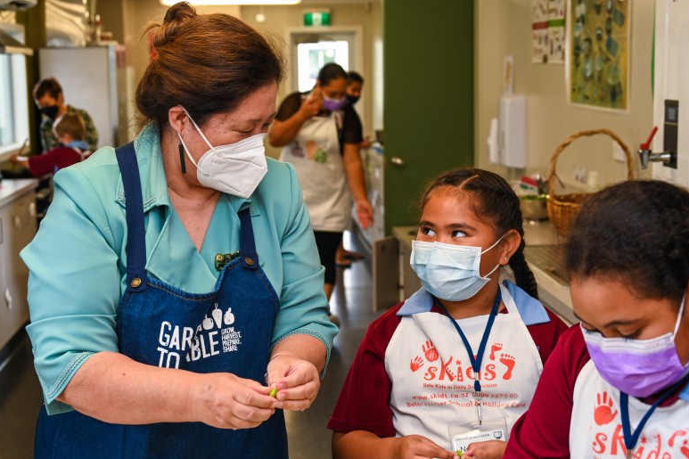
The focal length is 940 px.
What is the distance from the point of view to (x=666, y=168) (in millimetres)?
2763

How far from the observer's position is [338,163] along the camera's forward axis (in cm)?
548

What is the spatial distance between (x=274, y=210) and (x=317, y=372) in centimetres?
30

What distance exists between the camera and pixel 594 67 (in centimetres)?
404

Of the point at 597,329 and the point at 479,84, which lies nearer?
the point at 597,329

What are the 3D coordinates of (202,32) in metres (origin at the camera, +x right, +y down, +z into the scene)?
(-0.24, -0.33, 1.57)

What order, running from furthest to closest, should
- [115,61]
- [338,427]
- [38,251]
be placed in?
1. [115,61]
2. [338,427]
3. [38,251]

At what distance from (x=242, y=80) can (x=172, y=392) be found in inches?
20.7

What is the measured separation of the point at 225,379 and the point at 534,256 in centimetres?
218

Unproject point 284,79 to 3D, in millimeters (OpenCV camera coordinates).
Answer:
(-109, -273, 1705)

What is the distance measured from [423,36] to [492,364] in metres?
4.01

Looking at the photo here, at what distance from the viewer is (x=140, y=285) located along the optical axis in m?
1.51

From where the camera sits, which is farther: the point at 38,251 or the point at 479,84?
the point at 479,84

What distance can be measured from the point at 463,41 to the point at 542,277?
293 centimetres

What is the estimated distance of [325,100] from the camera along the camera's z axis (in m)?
5.29

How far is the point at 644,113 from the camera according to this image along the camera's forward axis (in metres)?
3.56

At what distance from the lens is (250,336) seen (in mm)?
1597

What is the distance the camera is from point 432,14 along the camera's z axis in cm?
557

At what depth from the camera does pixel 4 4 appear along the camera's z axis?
6753 mm

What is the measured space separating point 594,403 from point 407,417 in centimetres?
55

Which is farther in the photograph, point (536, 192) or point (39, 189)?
point (39, 189)

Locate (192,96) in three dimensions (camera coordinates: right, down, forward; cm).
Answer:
(-26, -22, 157)

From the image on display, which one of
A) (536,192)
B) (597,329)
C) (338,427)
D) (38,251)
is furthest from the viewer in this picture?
(536,192)
